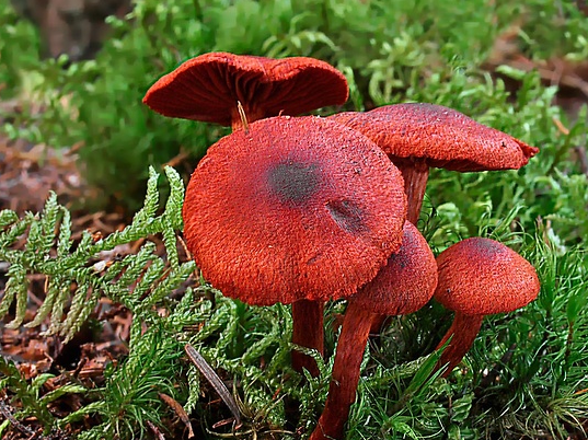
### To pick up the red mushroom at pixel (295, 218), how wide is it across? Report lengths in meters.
approx. 0.038 m

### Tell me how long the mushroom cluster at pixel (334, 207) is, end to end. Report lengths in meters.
approx. 0.072 m

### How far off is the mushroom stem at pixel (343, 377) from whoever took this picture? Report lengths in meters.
approx. 0.162 m

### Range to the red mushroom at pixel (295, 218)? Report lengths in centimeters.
approx. 14.2 cm

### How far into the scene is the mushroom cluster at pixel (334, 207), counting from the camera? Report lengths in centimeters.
approx. 14.4 cm

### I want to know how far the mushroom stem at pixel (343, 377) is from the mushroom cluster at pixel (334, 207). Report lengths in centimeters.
approx. 3.7 cm

